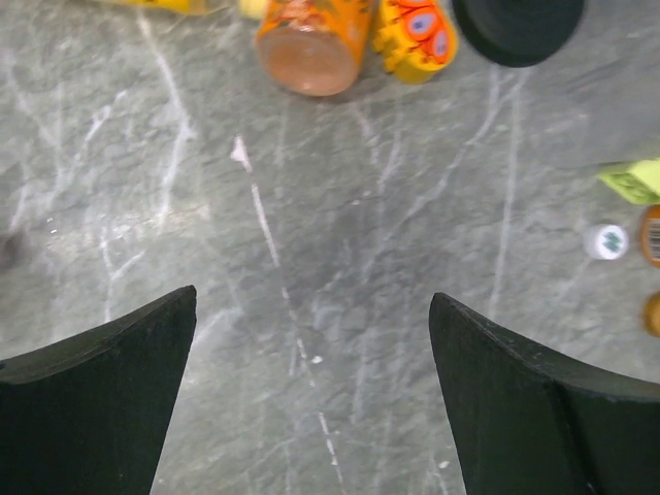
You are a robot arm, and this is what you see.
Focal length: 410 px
**Assess: is the white cap seen at (605, 241) narrow enough for a finger spread of 8 centimetres?
A) Yes
B) No**
A

**Picture the camera frozen in place: which way must the white cap seen at (605, 241) move to reach the horizontal centre of the image?
A) right
B) left**
B

